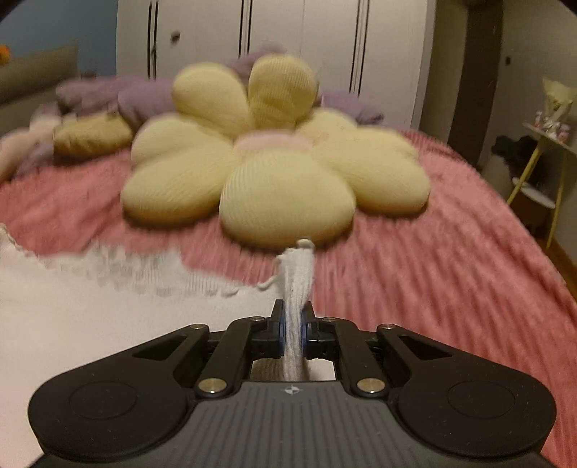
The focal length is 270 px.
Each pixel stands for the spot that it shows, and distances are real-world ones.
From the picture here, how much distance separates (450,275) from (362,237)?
10.0 cm

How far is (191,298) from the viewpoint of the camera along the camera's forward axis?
200 mm

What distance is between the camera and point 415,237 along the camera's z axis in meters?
0.28

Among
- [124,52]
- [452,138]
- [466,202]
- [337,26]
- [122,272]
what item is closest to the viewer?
[122,272]

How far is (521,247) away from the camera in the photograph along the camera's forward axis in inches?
10.49

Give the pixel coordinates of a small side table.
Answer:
[549,135]

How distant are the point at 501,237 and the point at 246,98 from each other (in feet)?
1.68

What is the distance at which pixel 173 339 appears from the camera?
0.257 feet

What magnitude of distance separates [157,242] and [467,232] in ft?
1.23

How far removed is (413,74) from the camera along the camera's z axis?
4.661 ft

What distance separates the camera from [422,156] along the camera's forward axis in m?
0.58

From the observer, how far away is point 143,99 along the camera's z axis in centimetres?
50.7

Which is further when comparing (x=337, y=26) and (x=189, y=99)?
(x=337, y=26)

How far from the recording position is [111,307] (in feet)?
0.61

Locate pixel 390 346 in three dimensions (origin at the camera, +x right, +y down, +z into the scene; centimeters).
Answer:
(3.1, 3.2, 7.5)

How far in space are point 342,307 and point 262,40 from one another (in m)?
1.91

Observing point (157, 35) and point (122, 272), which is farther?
point (157, 35)

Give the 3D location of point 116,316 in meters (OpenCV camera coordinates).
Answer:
(-0.131, 0.055, 0.166)

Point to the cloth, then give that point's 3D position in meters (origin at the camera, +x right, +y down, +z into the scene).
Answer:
(90, 316), at (-0.163, 0.060, 0.169)

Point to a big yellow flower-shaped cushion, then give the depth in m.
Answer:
(274, 161), 0.303 m
